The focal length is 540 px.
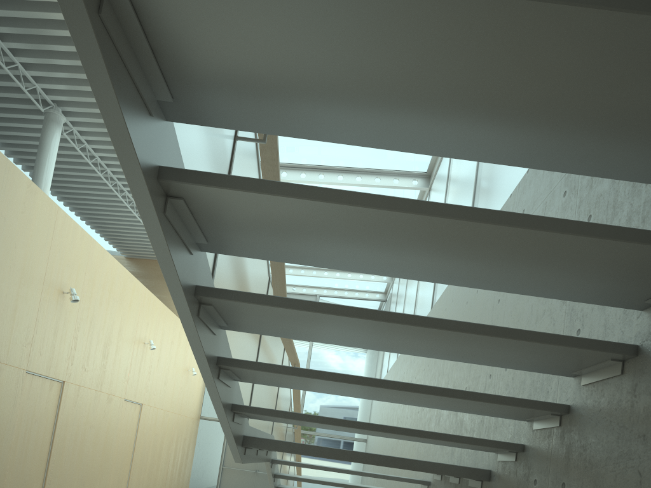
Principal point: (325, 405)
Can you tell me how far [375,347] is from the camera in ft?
7.37

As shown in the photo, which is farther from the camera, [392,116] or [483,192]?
[483,192]

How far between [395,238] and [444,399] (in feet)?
3.37

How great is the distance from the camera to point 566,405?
2286 millimetres

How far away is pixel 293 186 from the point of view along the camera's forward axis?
1.37 metres

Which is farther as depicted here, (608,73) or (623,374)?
(623,374)

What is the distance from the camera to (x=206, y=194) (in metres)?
1.42

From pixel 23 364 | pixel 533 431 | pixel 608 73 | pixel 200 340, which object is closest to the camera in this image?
pixel 608 73

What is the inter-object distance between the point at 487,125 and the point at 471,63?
20 cm

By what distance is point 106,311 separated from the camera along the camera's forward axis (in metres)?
8.36

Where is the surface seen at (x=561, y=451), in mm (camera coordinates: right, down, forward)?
(1008, 196, 2311)

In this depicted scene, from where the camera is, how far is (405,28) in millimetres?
988

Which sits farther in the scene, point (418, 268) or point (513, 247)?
point (418, 268)

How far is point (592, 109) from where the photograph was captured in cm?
113

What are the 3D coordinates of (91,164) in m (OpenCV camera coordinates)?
(-3.32, -3.42, 7.65)

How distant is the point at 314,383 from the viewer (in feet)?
8.05

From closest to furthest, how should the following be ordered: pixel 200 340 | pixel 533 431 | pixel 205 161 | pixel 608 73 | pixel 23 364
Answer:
pixel 608 73, pixel 205 161, pixel 200 340, pixel 533 431, pixel 23 364

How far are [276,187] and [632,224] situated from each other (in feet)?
4.54

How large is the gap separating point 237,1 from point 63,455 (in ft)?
25.2

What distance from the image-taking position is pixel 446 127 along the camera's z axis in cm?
125

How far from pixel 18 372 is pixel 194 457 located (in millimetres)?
8955

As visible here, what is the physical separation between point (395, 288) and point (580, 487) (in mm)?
11314

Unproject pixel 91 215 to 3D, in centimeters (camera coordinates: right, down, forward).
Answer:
(-436, -356, 1008)
